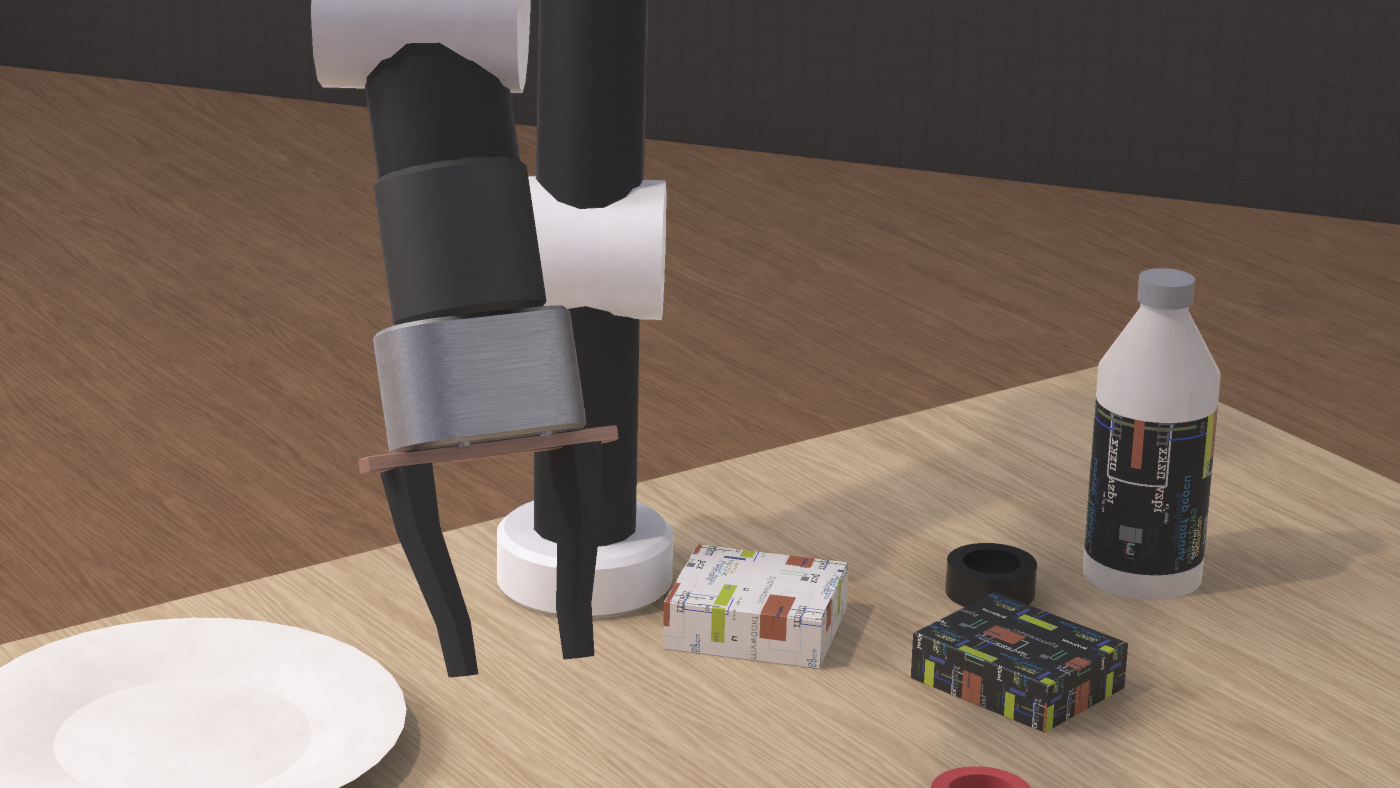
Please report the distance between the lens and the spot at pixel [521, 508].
Approx. 1.75 m.
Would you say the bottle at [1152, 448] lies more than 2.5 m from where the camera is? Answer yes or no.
No.
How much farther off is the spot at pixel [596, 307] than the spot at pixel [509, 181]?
Approx. 0.42 m.
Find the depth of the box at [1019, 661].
Approx. 1.60 m.
